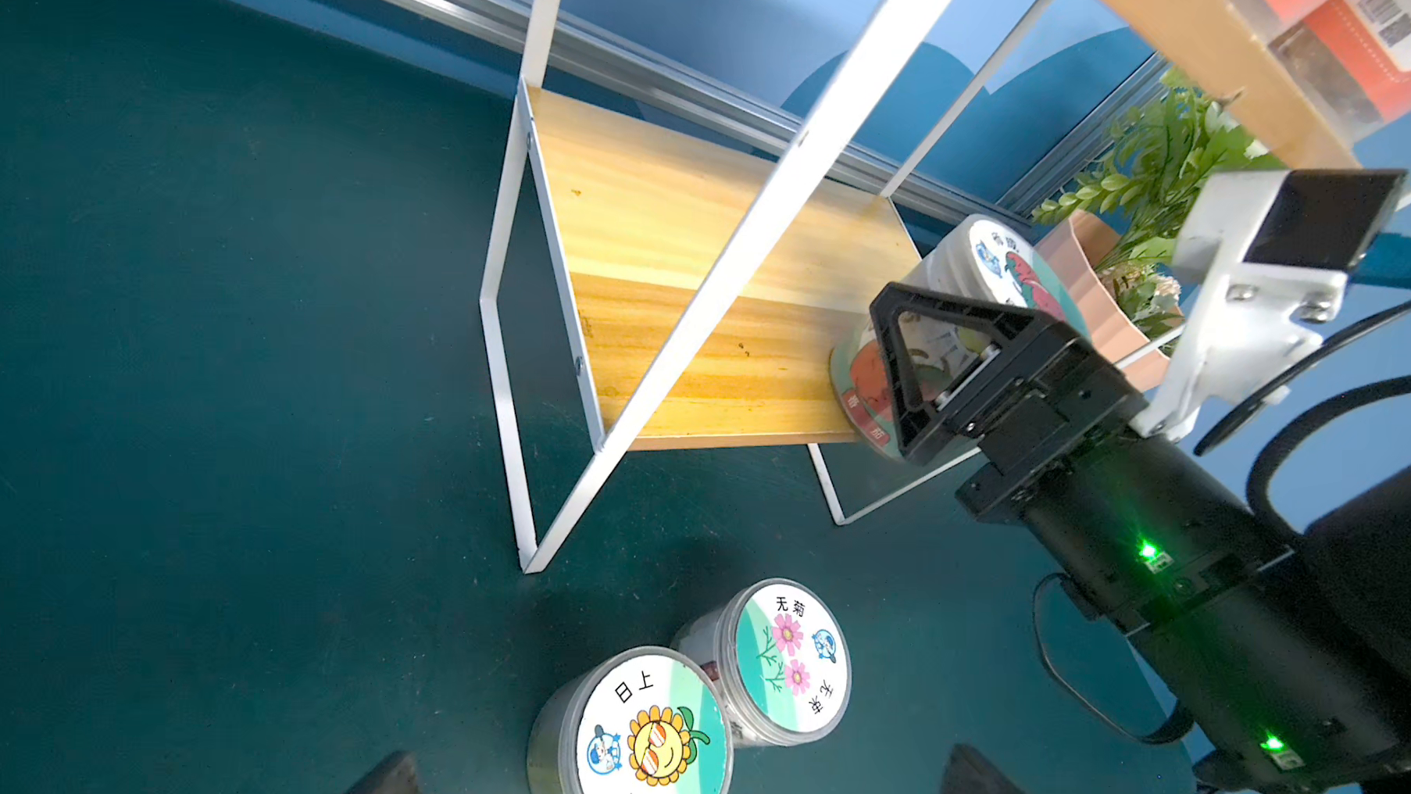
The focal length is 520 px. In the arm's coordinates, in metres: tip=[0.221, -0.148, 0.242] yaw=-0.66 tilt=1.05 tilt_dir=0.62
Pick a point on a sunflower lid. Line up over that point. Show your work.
Sunflower lid: pixel (652, 735)
Spot straight below the gripper: (487, 760)
Error right in the image ≈ 0.058 m
Error up in the image ≈ 0.008 m
Image right, in the arm's axes = (cos(yaw), sin(yaw)) = (cos(-0.66), sin(-0.66)) = (0.790, -0.613)
Image up, in the arm's axes = (-sin(yaw), cos(yaw)) = (0.613, 0.790)
Move = error right * image right + error up * image up = 0.058 * (0.790, -0.613) + 0.008 * (0.613, 0.790) = (0.051, -0.029) m
Target = tip + move = (0.221, -0.148) + (0.051, -0.029) = (0.272, -0.177) m
Distance to move = sqrt(0.051^2 + (-0.029)^2) = 0.059 m
Lined up before moving (within 0.02 m)? 0.059 >= 0.02, so no
